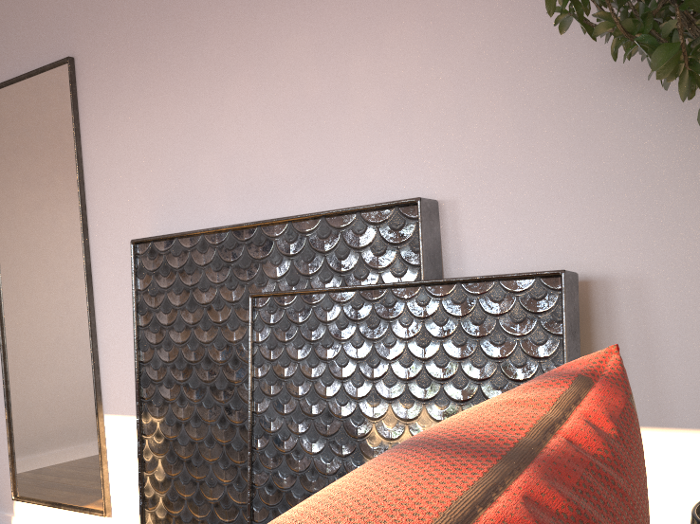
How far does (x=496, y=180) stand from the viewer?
2.27 meters

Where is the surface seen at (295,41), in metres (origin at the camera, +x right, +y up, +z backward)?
(-0.17, 0.70, -2.68)

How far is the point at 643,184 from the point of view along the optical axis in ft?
6.70

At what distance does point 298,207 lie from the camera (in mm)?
2690

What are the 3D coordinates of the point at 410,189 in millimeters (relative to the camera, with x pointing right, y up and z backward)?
(173, 210, -2436)

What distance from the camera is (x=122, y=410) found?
10.7 ft

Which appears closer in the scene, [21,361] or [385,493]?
[385,493]

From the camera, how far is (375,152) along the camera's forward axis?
250cm

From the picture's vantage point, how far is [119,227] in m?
3.23

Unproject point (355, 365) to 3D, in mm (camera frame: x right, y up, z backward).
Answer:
(14, -289, -2339)

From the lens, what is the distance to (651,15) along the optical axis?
4.96 ft

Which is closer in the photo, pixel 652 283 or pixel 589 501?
pixel 589 501

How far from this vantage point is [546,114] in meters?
2.18

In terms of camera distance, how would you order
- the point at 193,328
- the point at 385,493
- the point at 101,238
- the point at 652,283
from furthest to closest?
the point at 101,238
the point at 193,328
the point at 652,283
the point at 385,493

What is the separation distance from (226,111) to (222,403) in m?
0.99

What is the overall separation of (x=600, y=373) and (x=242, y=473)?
7.63 feet

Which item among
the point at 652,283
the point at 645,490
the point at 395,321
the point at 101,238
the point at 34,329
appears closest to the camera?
the point at 645,490

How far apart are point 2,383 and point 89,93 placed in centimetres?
142

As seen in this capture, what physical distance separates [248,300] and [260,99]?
0.66 metres

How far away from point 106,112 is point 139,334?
0.89 metres

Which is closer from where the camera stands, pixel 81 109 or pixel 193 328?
pixel 193 328

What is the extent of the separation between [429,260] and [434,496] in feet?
6.61

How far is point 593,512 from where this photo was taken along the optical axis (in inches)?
14.5
